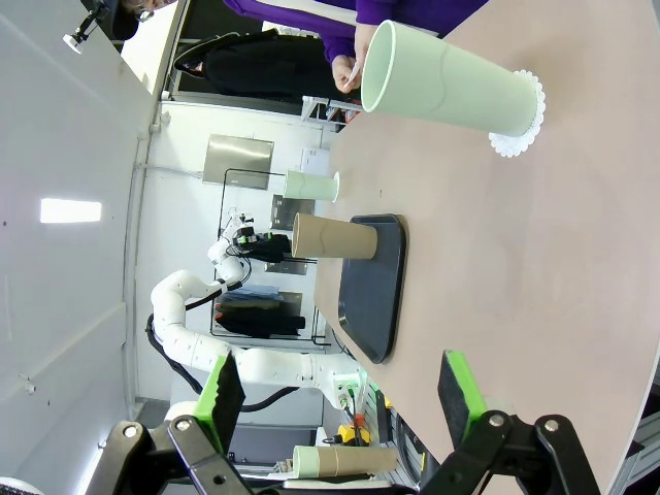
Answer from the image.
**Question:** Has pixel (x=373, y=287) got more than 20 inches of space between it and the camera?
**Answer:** yes

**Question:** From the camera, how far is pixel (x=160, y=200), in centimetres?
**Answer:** around 422.5 centimetres

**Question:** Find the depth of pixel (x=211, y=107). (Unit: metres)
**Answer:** around 4.322 metres

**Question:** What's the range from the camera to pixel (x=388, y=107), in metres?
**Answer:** around 0.297 metres

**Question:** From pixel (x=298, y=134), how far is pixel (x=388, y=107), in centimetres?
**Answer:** around 452.7 centimetres

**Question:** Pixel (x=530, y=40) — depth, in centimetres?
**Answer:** around 30.5 centimetres

